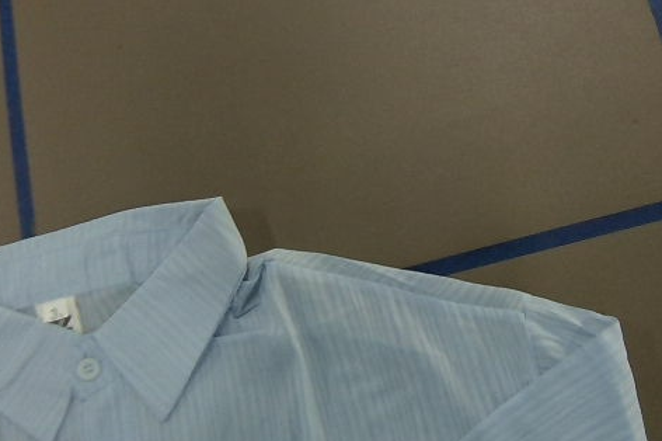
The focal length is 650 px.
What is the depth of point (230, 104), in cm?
39.2
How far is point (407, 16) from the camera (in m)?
0.392
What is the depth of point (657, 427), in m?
0.330
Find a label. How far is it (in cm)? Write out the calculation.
Position in the image: (59, 312)
Opposite edges: (42, 321), (79, 313)
Size in pixels = √((79 − 42)² + (321 − 313)²) = 38 px
True size ≈ 2.2 cm
Distance = focal length × true size / size in pixels = 650 × 2.2 / 38 = 37.6 cm
